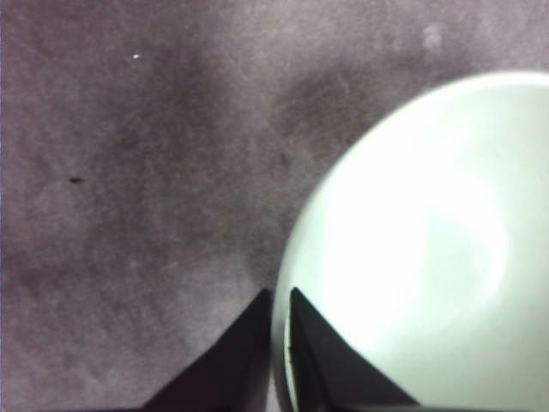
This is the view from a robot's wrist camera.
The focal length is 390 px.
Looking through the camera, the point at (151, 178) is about 13.9 cm away.
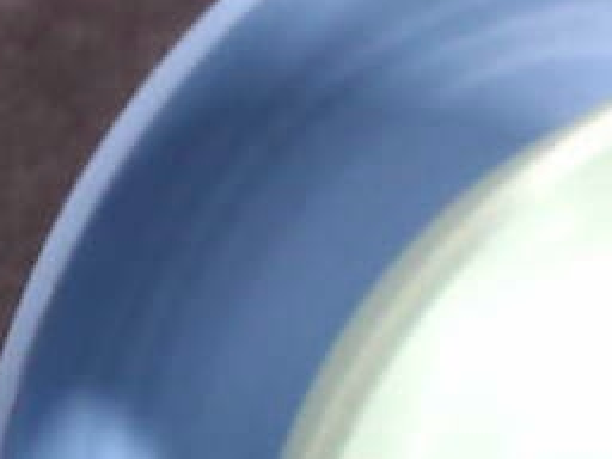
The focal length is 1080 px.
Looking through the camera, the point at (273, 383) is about 15.8 cm away.
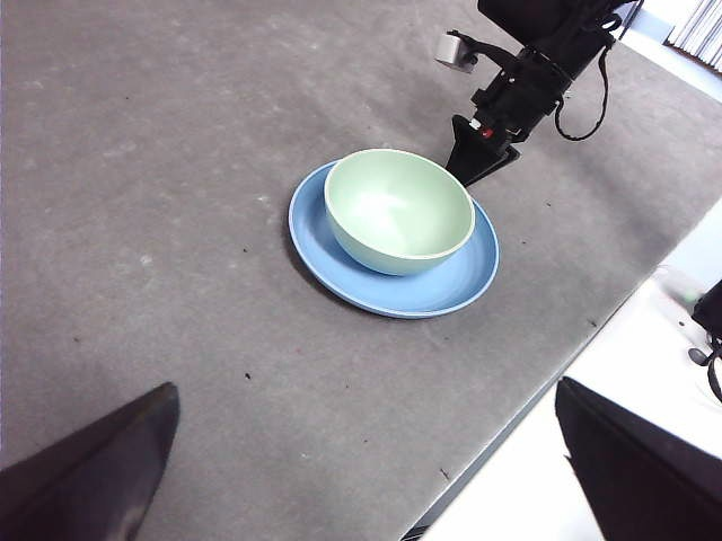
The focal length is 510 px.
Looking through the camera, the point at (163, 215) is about 45.7 cm away.
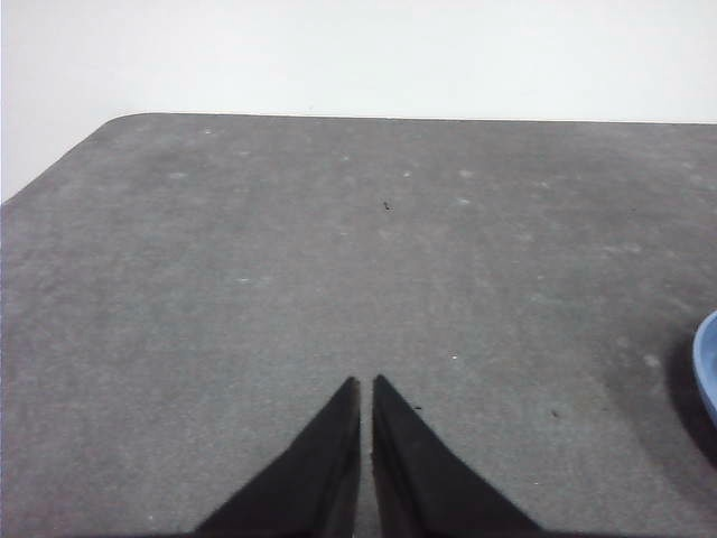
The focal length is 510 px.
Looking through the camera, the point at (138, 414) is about 26.3 cm away.
